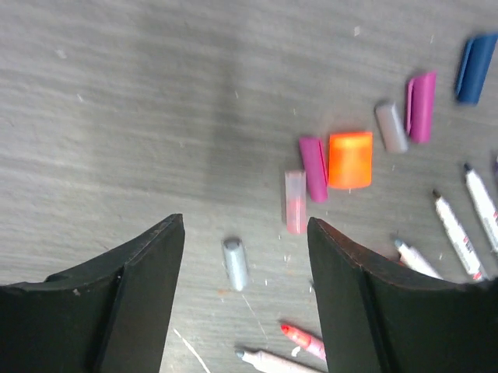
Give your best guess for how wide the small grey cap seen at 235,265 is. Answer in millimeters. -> About 14 mm.
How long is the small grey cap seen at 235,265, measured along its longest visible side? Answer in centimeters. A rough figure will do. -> I'd guess 4 cm.
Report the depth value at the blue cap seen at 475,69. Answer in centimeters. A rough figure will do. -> Around 18 cm.
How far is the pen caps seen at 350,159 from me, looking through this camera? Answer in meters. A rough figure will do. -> Roughly 0.18 m from the viewpoint.
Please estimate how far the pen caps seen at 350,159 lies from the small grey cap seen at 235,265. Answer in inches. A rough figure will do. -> The distance is about 4 in.
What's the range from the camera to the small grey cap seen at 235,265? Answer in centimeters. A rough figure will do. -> The small grey cap seen at 235,265 sits about 20 cm away.
